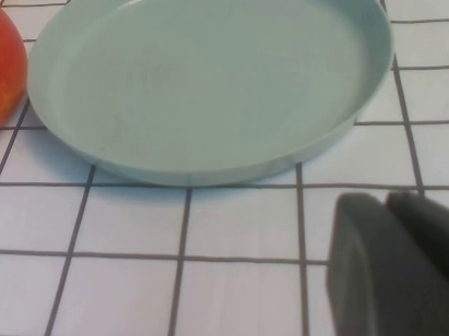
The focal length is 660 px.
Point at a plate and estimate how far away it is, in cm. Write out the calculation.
Pixel: (215, 68)
Edges: (29, 91), (392, 45)
Span in the image = sqrt((392 - 29)**2 + (91 - 45)**2) = 366 px
Real span ~ 18.7 cm
Depth = focal length * real span / span in the image = 660 * 18.7 / 366 = 33.7 cm
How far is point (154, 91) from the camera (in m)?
0.36
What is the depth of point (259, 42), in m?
0.37
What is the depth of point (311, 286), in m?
0.26
